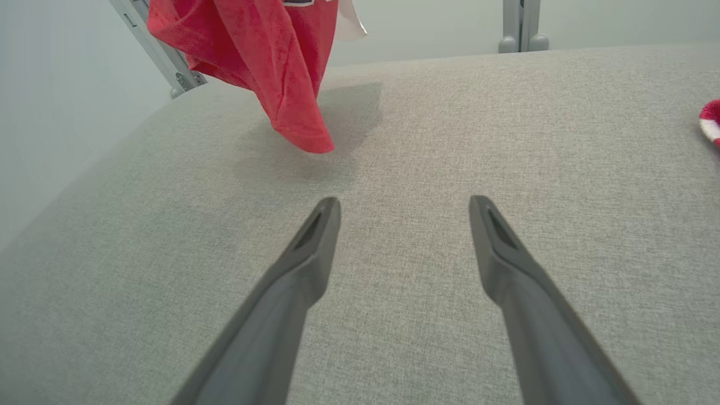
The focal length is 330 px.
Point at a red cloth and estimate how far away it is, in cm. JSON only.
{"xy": [255, 39], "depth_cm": 21.2}
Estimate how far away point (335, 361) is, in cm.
20.3
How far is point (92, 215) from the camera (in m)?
0.373
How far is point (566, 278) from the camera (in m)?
0.198
